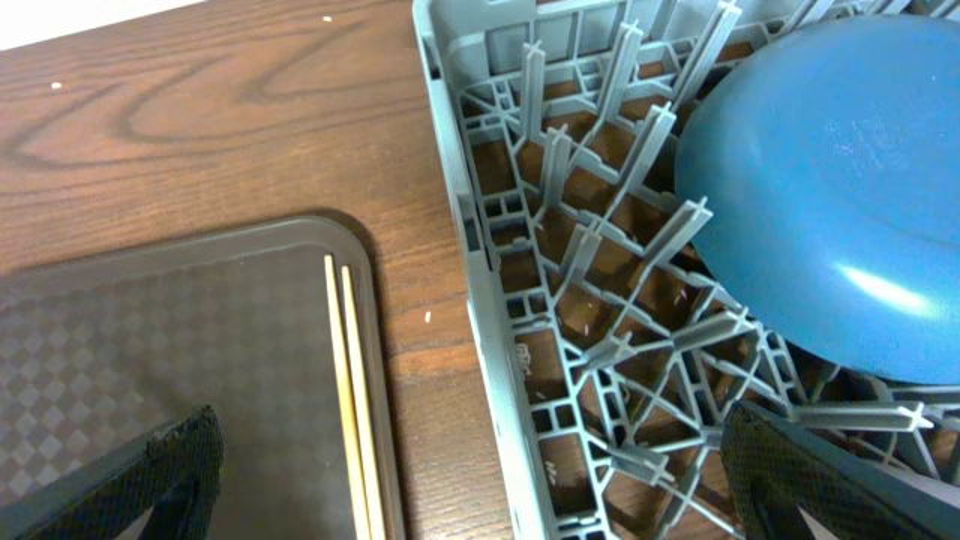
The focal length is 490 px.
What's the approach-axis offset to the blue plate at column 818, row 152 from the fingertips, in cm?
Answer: 15.0 centimeters.
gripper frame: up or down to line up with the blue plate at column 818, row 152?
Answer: Up.
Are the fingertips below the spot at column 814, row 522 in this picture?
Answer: No.
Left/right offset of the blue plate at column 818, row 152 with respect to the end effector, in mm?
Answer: 155 millimeters to the right.
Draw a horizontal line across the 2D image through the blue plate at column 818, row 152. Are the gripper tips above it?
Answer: No.
